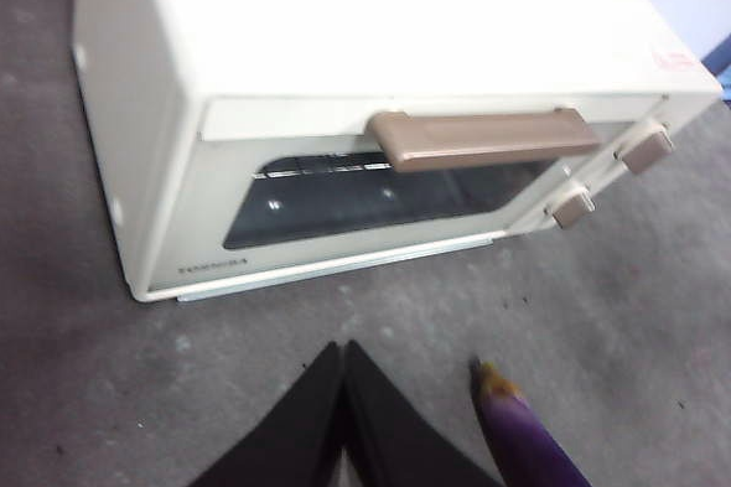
For the fingers to line up with the oven at column 311, row 47, the hand should shift 0.014 meters to the left.
Projected onto the approach axis, the distance from the fingertips to the oven at column 311, row 47 comes to 0.131 meters.
In this camera frame, the fingers aim at the oven at column 311, row 47 once they move up.
